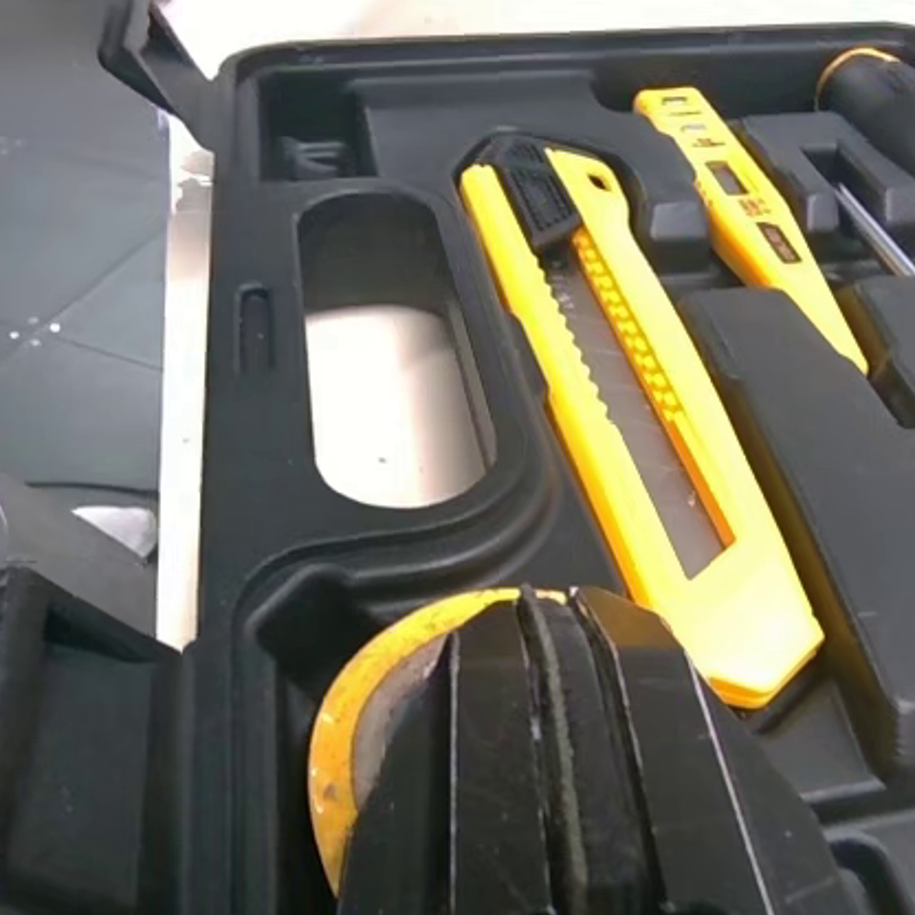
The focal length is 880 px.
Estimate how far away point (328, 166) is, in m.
0.209
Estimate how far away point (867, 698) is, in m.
0.106
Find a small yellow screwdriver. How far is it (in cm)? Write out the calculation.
Location: (759, 243)
Endpoints: (717, 252), (789, 211)
Apparent span = √((789 − 717)² + (252 − 211)²) = 83 px
Physical span ≈ 1.8 cm
Distance from the camera = focal length × physical span / apparent span = 880 × 1.8 / 83 = 19.1 cm
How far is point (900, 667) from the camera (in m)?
0.105
